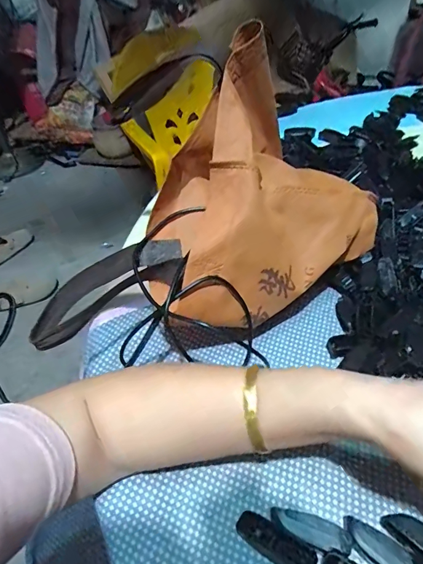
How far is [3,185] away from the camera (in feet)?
8.227

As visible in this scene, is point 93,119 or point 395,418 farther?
point 93,119

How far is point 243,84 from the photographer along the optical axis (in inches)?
14.20

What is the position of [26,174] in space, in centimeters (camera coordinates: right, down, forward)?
(-119.6, -69.5, 255.6)

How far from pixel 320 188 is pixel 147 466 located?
0.287m

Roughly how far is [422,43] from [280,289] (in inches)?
69.27

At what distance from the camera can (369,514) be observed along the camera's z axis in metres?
0.286

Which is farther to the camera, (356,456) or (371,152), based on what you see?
(371,152)

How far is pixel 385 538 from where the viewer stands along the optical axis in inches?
10.62

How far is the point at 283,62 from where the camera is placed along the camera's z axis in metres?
2.040

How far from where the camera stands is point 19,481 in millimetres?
228

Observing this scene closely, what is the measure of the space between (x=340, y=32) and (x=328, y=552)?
234.5 centimetres

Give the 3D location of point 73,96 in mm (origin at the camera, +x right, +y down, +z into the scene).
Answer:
(-889, -1194, 2543)

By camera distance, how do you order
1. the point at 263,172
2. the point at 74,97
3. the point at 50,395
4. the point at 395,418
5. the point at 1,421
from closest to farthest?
the point at 395,418 < the point at 1,421 < the point at 50,395 < the point at 263,172 < the point at 74,97

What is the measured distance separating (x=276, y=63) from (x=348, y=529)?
2220mm

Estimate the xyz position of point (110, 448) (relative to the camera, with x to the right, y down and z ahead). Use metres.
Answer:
(-0.073, 0.122, 0.288)

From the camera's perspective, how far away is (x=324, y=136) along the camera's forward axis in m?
0.713

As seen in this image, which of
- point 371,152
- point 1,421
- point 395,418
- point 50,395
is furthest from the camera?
point 371,152

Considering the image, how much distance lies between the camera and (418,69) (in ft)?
5.343

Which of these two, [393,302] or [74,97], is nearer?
[393,302]

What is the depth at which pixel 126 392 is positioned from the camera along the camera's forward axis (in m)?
0.294

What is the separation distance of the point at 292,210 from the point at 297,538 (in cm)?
26.3
